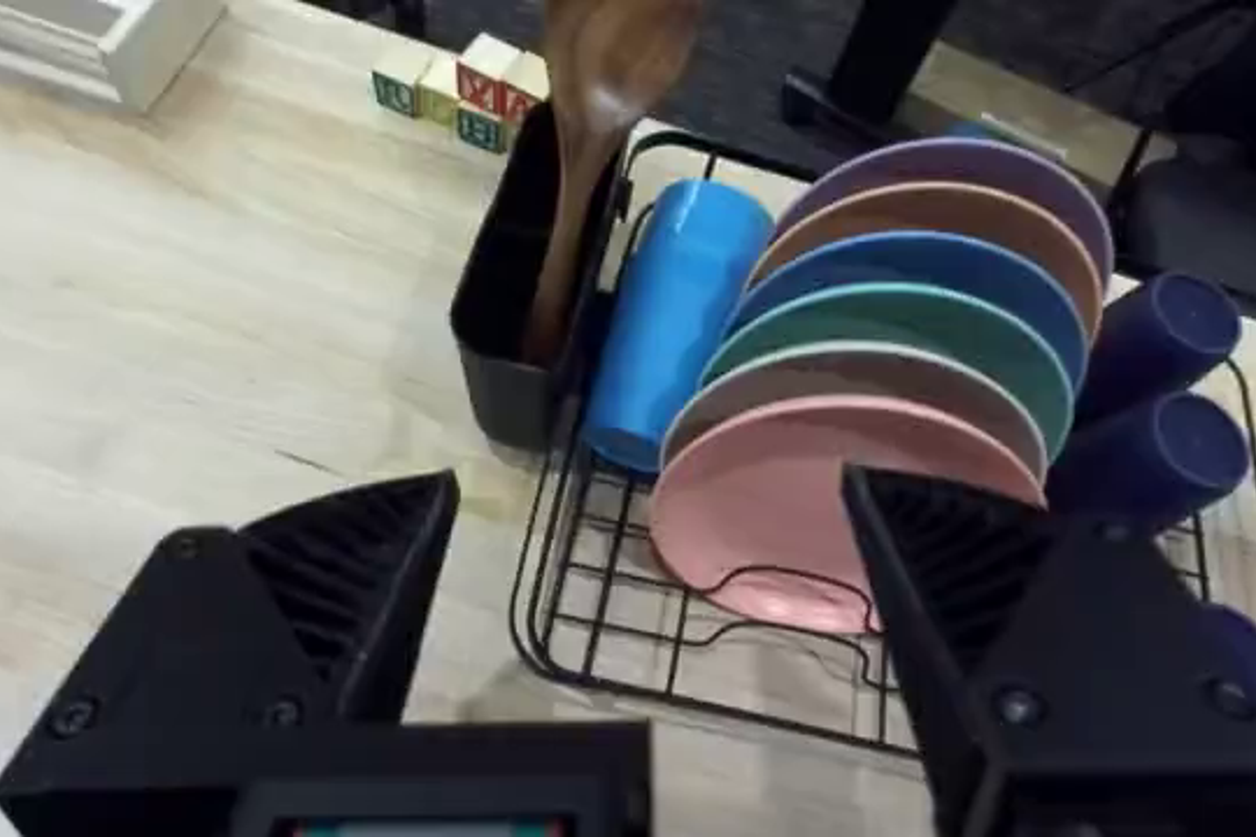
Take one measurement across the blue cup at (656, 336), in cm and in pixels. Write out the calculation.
Actual size ~ 16.2 cm
Opposite edges: (600, 455), (728, 187)
Apparent size = sqrt((728 - 600)**2 + (455 - 187)**2) = 297 px
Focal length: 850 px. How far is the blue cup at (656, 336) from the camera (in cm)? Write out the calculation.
Depth = focal length * actual size / apparent size = 850 * 16.2 / 297 = 46.4 cm
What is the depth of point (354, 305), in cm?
50.1
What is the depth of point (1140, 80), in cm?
207.4
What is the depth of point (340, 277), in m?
0.508
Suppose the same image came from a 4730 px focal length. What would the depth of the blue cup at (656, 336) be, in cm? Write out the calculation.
Depth = focal length * actual size / apparent size = 4730 * 16.2 / 297 = 258.0 cm
